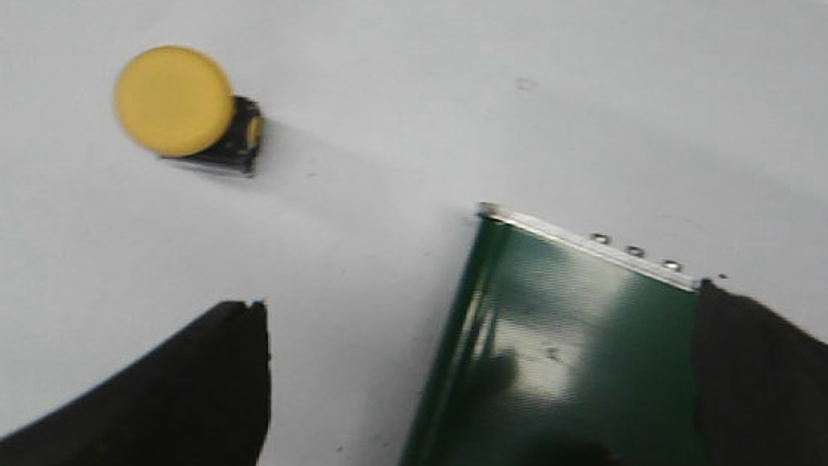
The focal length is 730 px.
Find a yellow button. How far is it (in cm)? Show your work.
Location: (174, 98)
Edges: (120, 73), (226, 126)
Span in pixels = sqrt((226 - 120)**2 + (126 - 73)**2) = 119 px
Actual span ~ 3.8 cm
Depth = focal length * actual span / span in pixels = 730 * 3.8 / 119 = 23.3 cm
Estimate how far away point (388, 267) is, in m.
0.319
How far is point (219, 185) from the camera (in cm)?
31.7
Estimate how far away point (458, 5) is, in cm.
34.4
